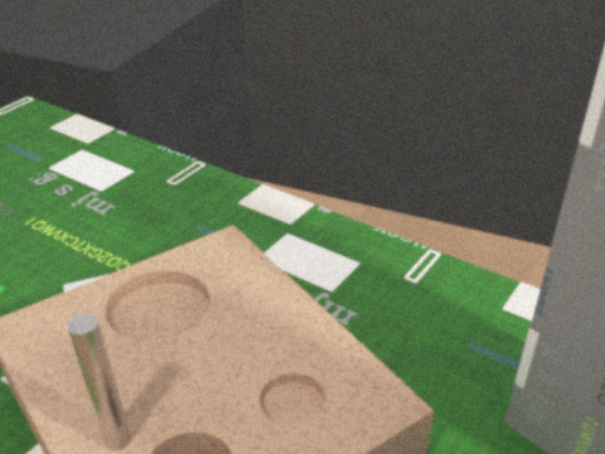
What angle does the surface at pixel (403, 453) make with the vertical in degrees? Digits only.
0
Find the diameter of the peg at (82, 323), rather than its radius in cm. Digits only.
0.9
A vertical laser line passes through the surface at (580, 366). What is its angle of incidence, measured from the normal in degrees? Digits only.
90
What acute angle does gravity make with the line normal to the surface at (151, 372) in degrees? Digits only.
0
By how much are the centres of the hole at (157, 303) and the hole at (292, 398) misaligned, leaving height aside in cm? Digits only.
8.3
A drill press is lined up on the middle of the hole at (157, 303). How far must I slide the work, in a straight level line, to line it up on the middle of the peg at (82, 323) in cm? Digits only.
7.5
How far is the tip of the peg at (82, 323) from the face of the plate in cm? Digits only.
5.9
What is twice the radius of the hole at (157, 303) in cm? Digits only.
4.6
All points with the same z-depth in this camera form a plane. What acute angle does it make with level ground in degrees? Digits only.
54
